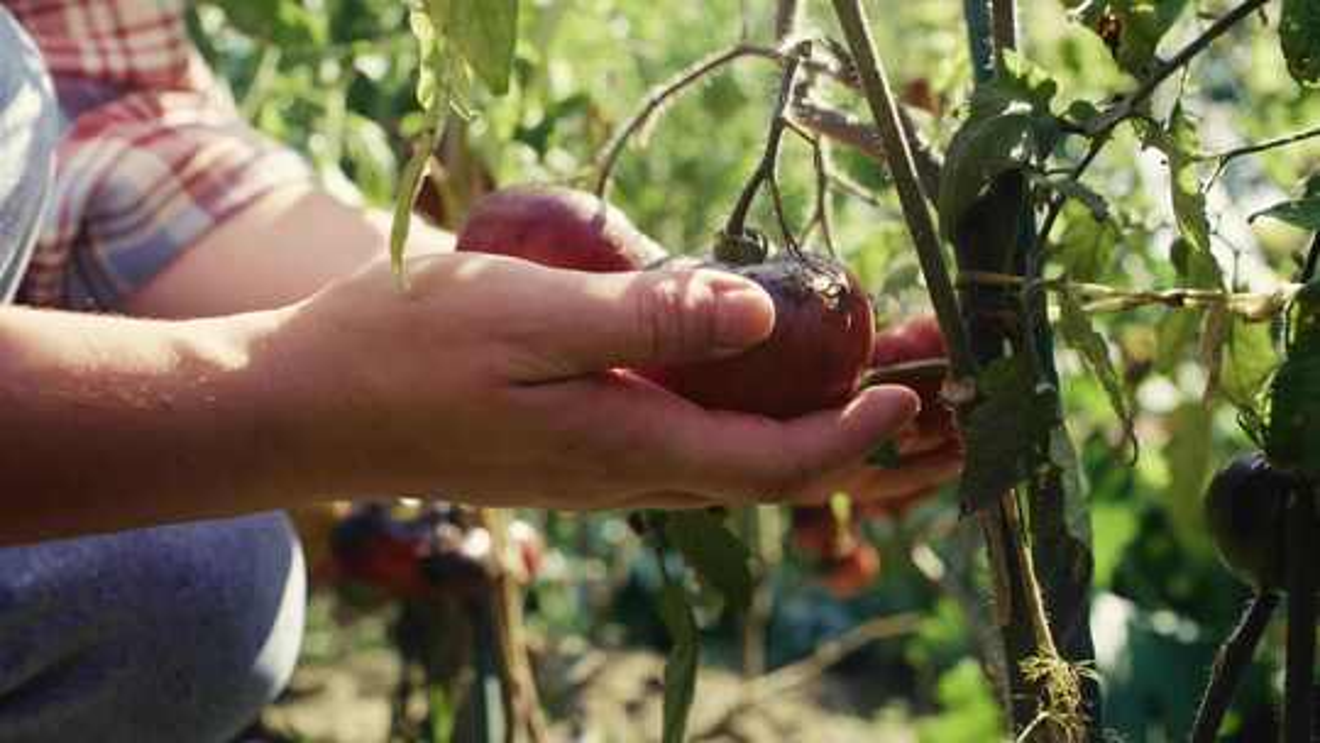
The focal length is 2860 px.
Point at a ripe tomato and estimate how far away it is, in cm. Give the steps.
Location: (790, 348)
Opposite edges: (700, 404), (864, 294)
Apparent span = sqrt((864 - 700)**2 + (404 - 294)**2) = 197 px
True span ~ 5.4 cm
Depth = focal length * true span / apparent span = 2860 * 5.4 / 197 = 78.4 cm
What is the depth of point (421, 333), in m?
0.752
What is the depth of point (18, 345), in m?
0.746
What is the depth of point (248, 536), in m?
1.024
